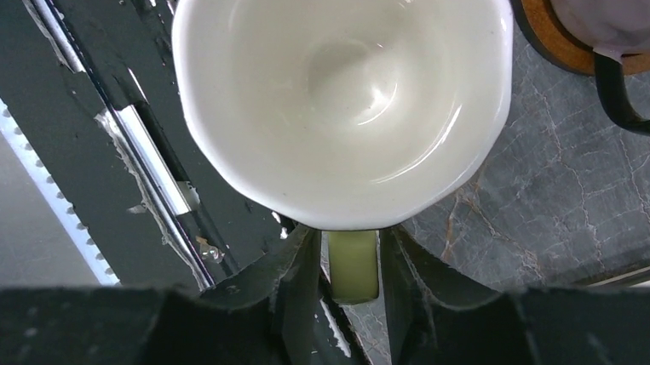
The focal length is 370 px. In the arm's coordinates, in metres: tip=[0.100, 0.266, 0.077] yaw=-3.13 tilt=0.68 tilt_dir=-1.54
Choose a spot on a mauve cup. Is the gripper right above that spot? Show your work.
Mauve cup: at (630, 14)
Going straight down, the gripper lands at: (350, 222)
Offset right in the image: about 0.102 m
Offset up in the image: about 0.080 m
Image right, in the arm's axes = (cos(yaw), sin(yaw)) = (cos(-3.13), sin(-3.13)) = (-1.000, -0.012)
Image up, in the arm's axes = (-sin(yaw), cos(yaw)) = (0.012, -1.000)
Move = offset right * image right + offset up * image up = 0.102 * (-1.000, -0.012) + 0.080 * (0.012, -1.000) = (-0.101, -0.081) m
New position = tip + move = (0.100, 0.266) + (-0.101, -0.081) = (-0.001, 0.185) m
Length of the move = sqrt((-0.101)^2 + (-0.081)^2) = 0.129 m
Lined up (within 0.02 m)? 0.129 >= 0.02, so no
